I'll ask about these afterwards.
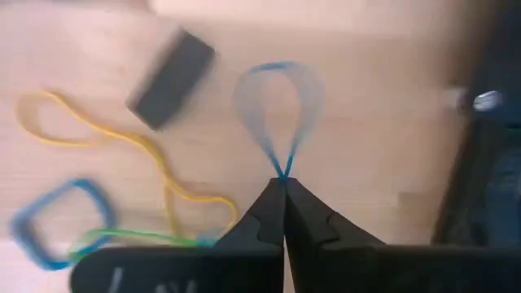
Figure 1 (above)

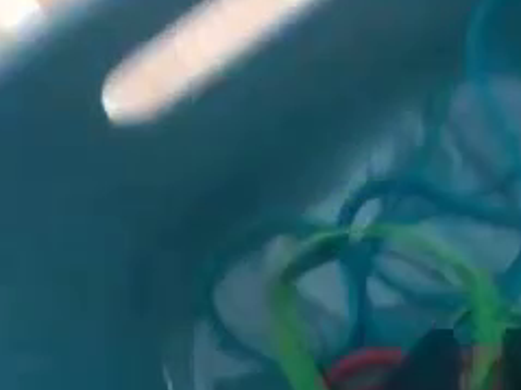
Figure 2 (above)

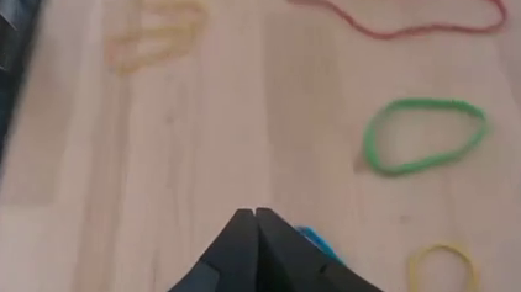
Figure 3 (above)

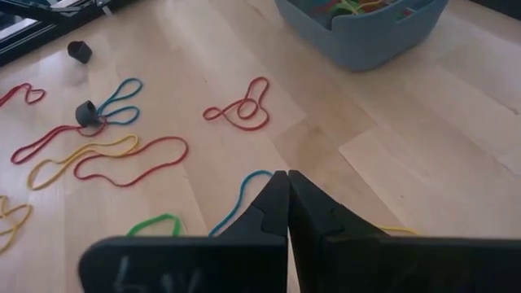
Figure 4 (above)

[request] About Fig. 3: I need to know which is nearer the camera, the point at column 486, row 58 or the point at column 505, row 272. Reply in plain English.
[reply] Comparing the point at column 486, row 58 with the point at column 505, row 272, the nearer to the camera is the point at column 505, row 272.
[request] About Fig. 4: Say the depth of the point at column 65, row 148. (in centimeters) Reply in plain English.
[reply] The point at column 65, row 148 appears at a camera distance of 34.1 centimetres.
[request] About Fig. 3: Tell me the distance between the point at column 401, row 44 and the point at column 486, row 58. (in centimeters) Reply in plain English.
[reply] The point at column 486, row 58 lies at a distance from the point at column 401, row 44 of about 4.8 centimetres.
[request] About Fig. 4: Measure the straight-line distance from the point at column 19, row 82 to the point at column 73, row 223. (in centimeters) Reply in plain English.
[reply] The distance separating the point at column 19, row 82 and the point at column 73, row 223 is roughly 36.9 centimetres.
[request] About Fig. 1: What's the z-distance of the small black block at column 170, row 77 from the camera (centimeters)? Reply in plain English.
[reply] Seen from the camera, the small black block at column 170, row 77 lies at a depth of 14.1 centimetres.
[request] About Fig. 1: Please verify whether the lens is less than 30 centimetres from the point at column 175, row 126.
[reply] Yes
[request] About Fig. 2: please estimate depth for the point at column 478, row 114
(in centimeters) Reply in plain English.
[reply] The range from the camera to the point at column 478, row 114 is 14.7 centimetres.
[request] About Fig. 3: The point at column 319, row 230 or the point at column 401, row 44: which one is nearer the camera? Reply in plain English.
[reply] Comparing the point at column 319, row 230 and the point at column 401, row 44, the smaller distance from the camera belongs to the point at column 319, row 230.
